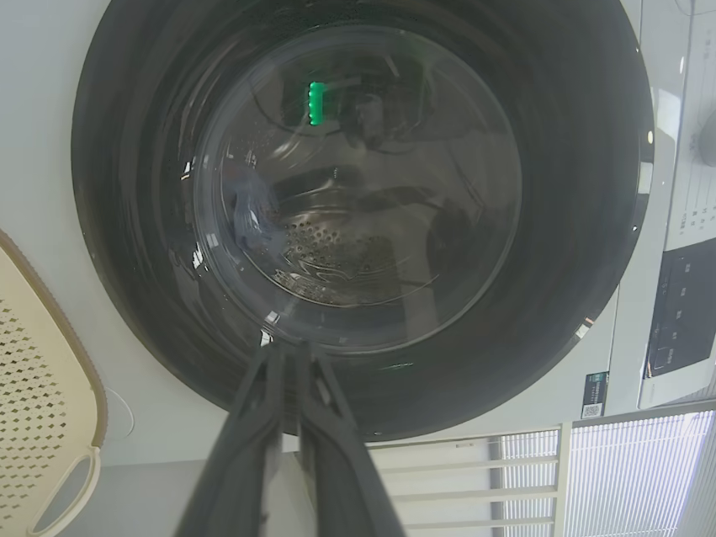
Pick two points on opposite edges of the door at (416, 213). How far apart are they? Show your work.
True size ≈ 47.4 cm
Endpoints: (78, 213), (639, 213)
Size in pixels = 639 - 78 = 561 px
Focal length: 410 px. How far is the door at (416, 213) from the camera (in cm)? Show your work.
Depth = focal length * true size / size in pixels = 410 * 47.4 / 561 = 34.6 cm
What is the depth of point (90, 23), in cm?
32.7
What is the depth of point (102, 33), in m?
0.303
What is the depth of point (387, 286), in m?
0.416
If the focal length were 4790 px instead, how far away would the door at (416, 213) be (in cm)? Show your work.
Depth = focal length * true size / size in pixels = 4790 * 47.4 / 561 = 404.7 cm
